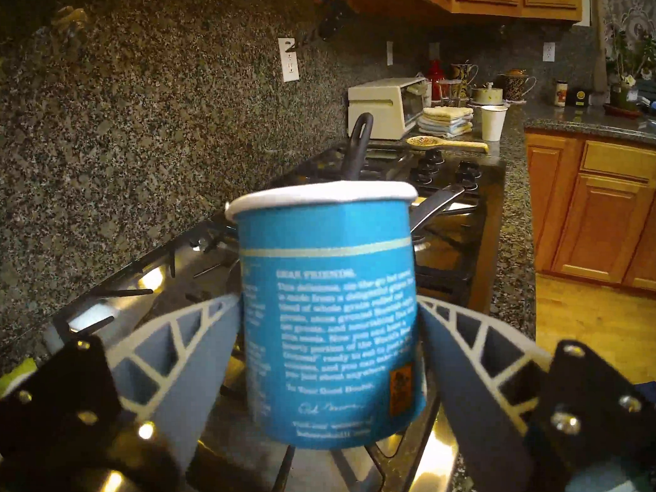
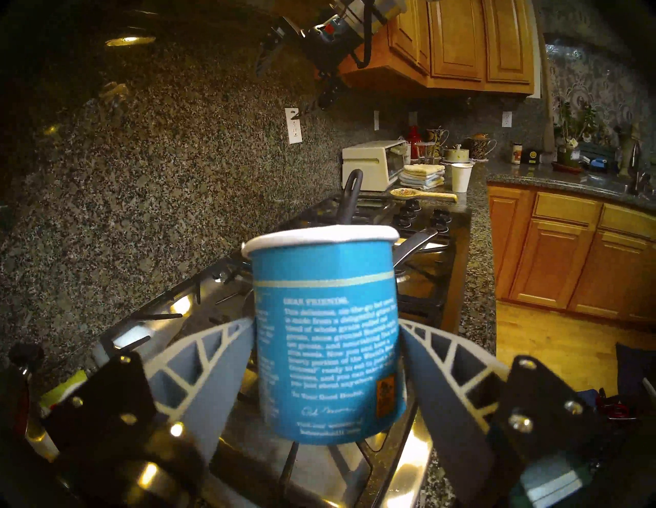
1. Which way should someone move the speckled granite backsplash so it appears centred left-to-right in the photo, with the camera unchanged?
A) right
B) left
A
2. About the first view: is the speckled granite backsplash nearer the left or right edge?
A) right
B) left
B
